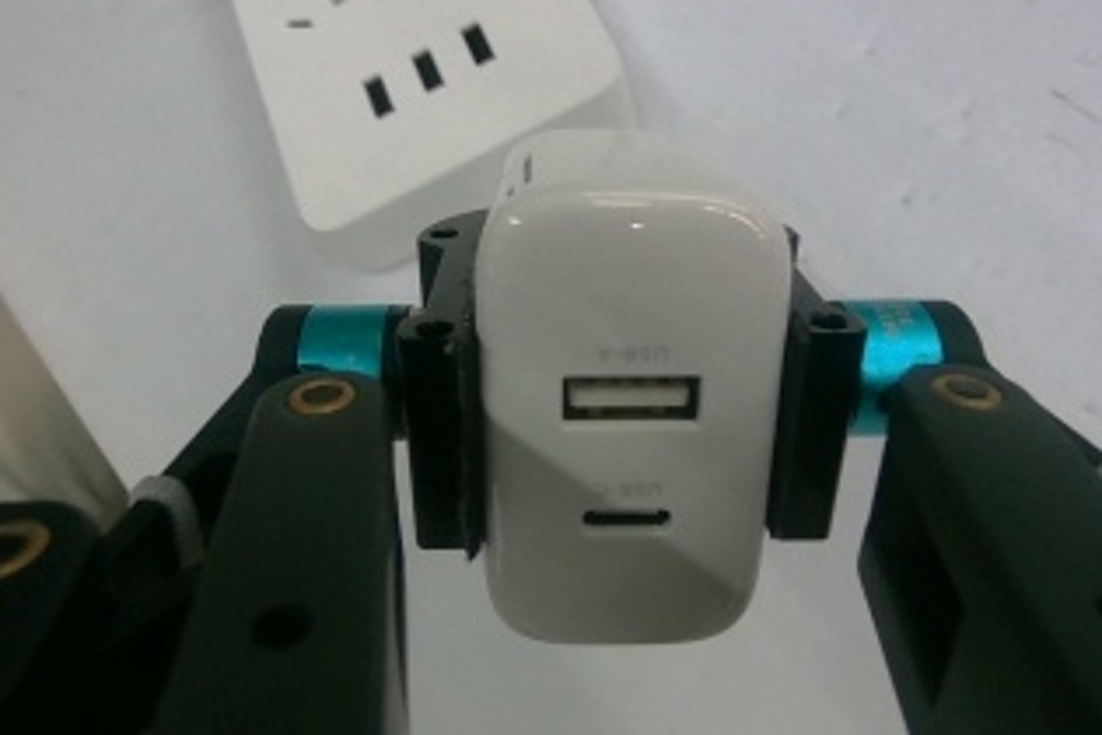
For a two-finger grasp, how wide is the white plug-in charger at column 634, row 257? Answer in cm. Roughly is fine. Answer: Probably around 3 cm.
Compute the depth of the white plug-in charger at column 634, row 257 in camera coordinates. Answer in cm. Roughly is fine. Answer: Its depth is about 8 cm.
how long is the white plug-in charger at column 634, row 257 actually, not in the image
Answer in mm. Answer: It's 64 mm long.
